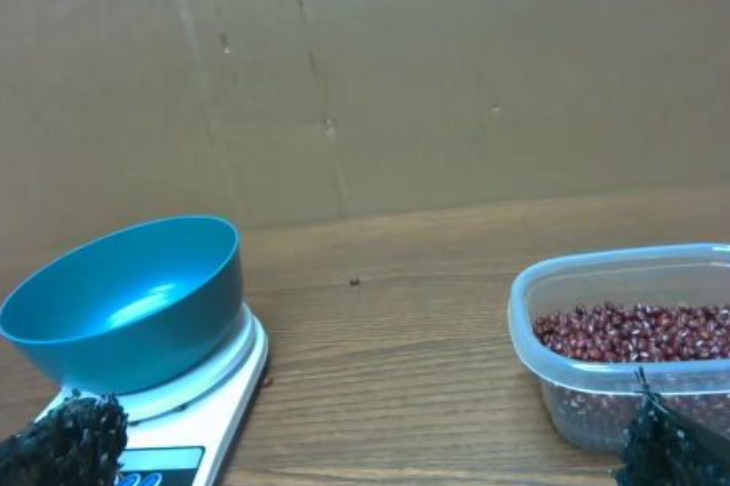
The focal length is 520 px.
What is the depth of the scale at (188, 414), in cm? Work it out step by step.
True span ~ 7.9 cm
Opposite edges: (127, 394), (234, 441)
Apparent span = sqrt((234 - 127)**2 + (441 - 394)**2) = 117 px
Depth = focal length * true span / apparent span = 520 * 7.9 / 117 = 35.1 cm
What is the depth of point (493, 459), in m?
0.298
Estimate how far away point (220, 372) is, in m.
0.359
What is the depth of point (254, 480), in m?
0.315
